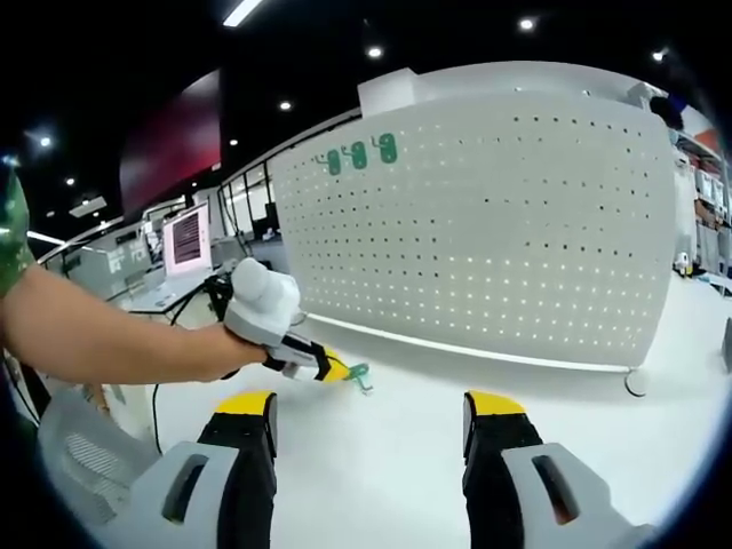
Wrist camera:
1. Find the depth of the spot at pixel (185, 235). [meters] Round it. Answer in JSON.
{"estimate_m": 0.67}
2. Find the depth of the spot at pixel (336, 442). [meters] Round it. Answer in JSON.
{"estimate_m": 0.23}
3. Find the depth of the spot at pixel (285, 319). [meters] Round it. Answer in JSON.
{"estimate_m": 0.23}
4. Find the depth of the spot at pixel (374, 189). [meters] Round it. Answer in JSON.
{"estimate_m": 0.34}
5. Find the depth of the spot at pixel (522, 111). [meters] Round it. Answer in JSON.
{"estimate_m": 0.19}
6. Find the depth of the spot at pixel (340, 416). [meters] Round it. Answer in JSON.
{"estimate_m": 0.27}
